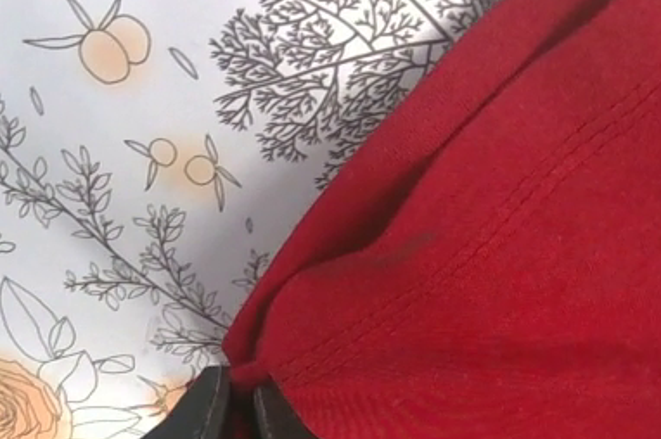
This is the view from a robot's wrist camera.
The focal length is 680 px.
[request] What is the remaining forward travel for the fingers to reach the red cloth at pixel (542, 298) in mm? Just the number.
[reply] 19
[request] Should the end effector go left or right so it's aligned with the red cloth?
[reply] right
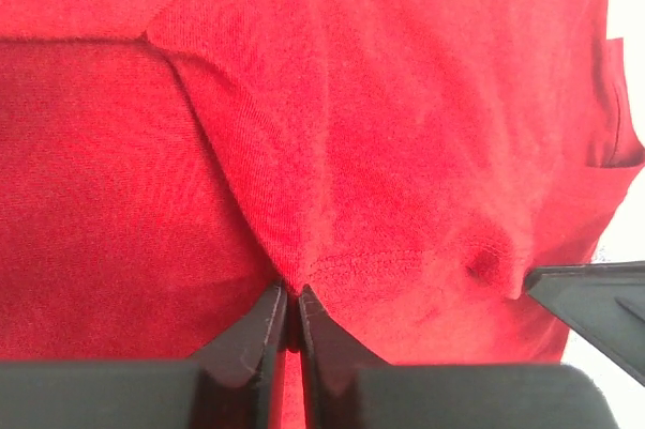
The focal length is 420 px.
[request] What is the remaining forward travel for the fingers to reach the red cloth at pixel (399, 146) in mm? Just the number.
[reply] 48
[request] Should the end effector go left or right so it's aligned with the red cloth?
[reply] right
